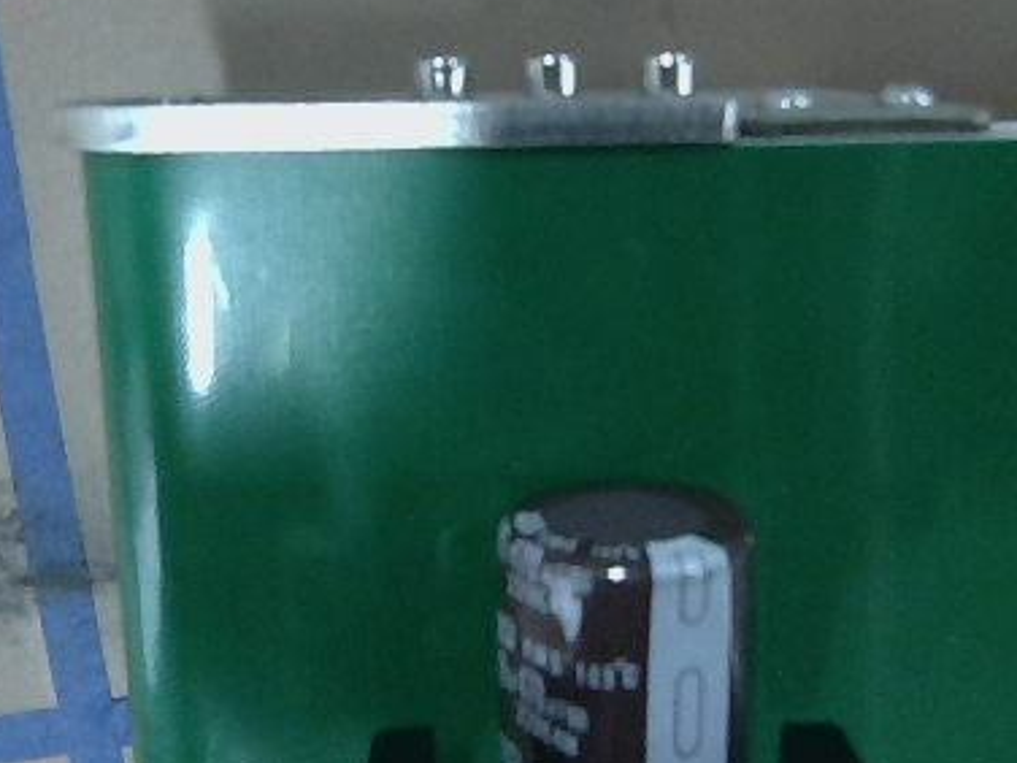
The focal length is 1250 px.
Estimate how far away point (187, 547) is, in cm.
16.0
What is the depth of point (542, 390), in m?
0.160
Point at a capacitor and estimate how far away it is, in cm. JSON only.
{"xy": [623, 577], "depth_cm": 14.0}
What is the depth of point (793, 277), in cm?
16.0
